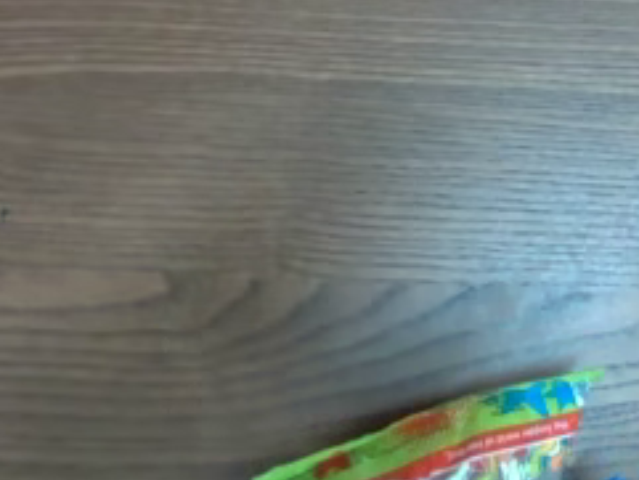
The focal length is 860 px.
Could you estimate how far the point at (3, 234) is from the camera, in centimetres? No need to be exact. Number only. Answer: 41
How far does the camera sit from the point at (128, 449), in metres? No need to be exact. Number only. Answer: 0.39
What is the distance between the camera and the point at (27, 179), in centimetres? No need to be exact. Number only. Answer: 41
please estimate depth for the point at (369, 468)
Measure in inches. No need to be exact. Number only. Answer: 13
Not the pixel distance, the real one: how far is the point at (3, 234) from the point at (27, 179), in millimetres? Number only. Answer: 26
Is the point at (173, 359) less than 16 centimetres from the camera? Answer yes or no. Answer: No
